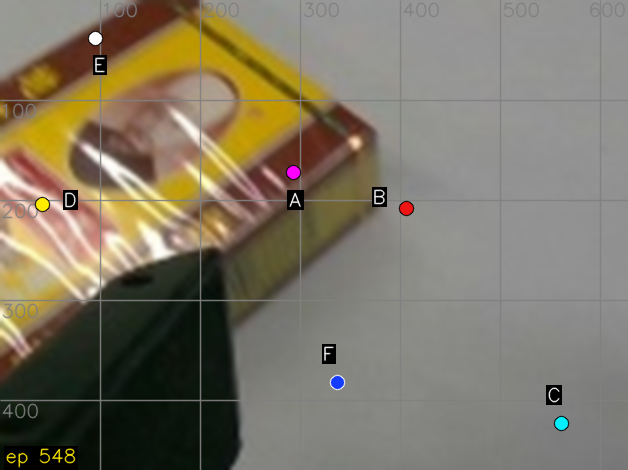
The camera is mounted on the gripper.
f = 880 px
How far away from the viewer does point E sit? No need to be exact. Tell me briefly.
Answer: Its depth is about 198 millimetres.
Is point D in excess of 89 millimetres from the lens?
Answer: Yes
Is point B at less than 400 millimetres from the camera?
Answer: Yes
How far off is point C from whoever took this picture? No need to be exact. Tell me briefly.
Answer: I'd estimate 162 millimetres.
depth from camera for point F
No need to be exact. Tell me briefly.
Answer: 170 millimetres.
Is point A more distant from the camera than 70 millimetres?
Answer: Yes
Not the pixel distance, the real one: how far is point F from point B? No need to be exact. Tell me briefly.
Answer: That's roughly 43 millimetres.
